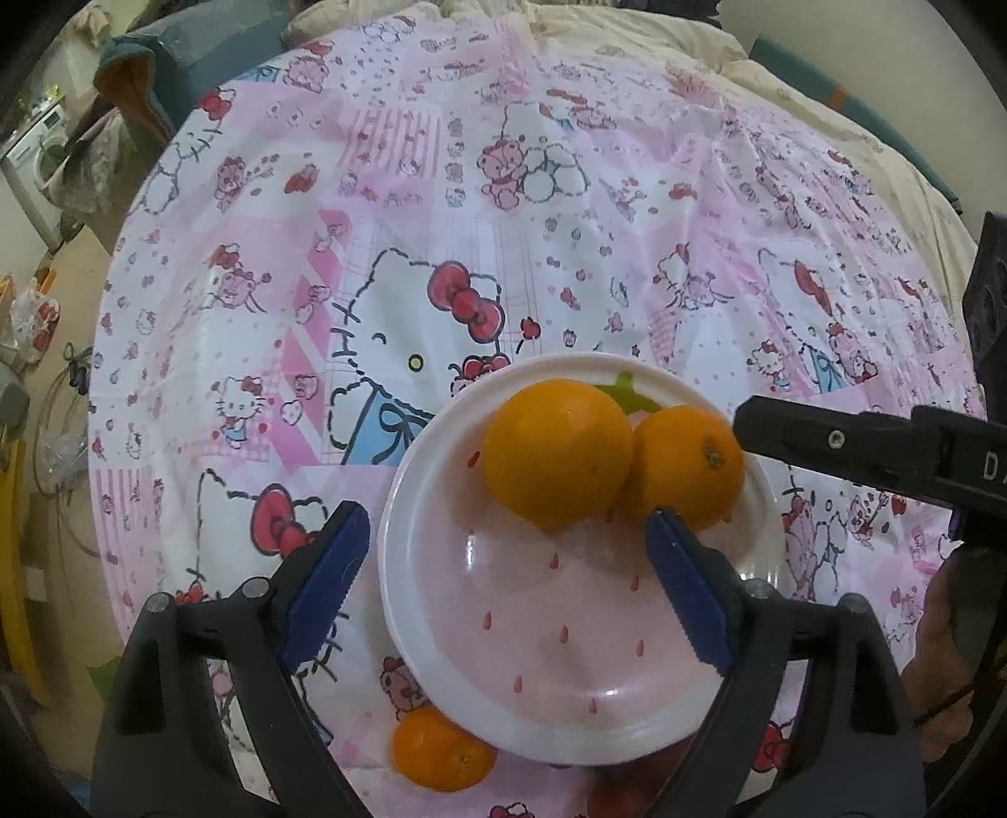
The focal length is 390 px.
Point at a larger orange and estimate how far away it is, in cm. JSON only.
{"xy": [557, 447], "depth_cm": 14.1}
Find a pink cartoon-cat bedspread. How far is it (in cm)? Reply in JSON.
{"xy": [407, 208], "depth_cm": 23.7}
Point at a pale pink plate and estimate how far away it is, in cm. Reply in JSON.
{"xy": [554, 645], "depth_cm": 15.2}
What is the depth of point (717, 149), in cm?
32.5
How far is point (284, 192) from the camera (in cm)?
21.3
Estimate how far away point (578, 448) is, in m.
0.14
